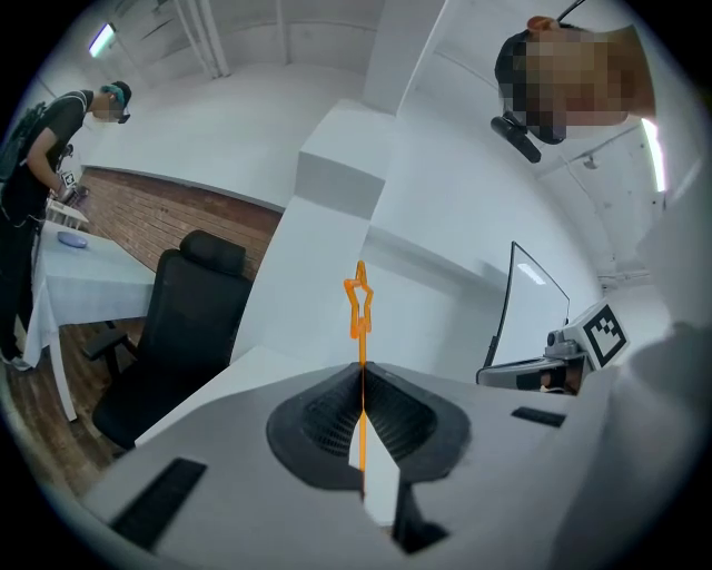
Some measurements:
the spot at column 494, row 287 depth estimate (metres): 0.959
nearer to lens (the spot at column 464, row 328 / the spot at column 355, row 148): spot at column 355, row 148
viewer distance to the spot at column 389, row 130 (metres): 0.881
closer to viewer the spot at column 326, row 257 vs the spot at column 416, row 135: spot at column 326, row 257
the spot at column 260, row 167 depth (metres): 0.770
